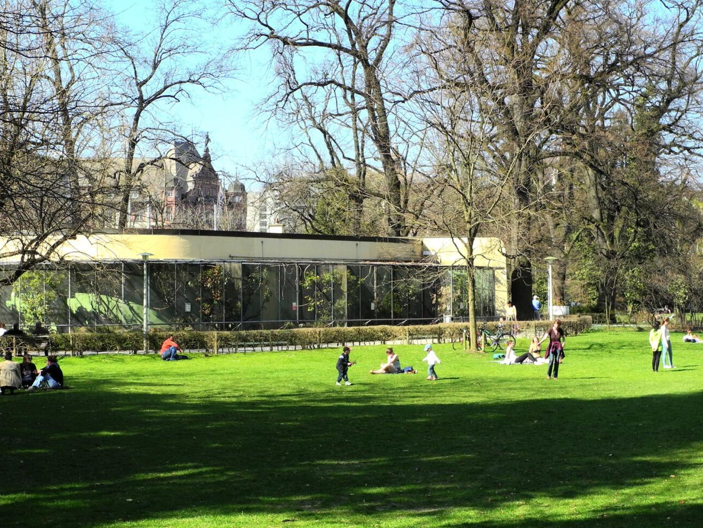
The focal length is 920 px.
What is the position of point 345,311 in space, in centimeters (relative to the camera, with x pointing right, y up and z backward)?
(-28, -225, -4327)

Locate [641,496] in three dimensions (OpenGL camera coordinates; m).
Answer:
(3.52, -2.83, -11.14)

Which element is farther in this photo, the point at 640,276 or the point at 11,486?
the point at 640,276

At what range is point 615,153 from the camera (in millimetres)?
43894

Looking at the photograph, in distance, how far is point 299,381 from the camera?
25.4 metres

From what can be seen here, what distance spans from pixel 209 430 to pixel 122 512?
5942 millimetres

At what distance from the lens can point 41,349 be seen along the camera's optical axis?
34009 millimetres

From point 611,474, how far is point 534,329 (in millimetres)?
29154

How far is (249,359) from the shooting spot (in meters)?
32.8

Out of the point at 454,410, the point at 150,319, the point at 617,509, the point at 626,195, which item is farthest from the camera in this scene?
the point at 626,195

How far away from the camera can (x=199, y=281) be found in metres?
39.7

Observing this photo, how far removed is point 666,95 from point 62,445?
43.6m

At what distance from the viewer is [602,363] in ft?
103

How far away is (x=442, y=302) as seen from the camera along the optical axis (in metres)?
46.6

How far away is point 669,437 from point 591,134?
27.7m

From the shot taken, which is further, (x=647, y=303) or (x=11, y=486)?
(x=647, y=303)

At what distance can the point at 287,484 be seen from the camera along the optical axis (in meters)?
12.2

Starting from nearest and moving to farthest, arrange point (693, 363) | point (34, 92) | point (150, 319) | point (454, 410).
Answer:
point (454, 410) < point (34, 92) < point (693, 363) < point (150, 319)

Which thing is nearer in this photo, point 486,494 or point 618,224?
point 486,494

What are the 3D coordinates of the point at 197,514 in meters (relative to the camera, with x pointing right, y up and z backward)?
(-1.74, -2.83, -10.42)

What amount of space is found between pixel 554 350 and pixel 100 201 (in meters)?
13.0

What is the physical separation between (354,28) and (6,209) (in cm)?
3861

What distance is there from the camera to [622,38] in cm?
4224
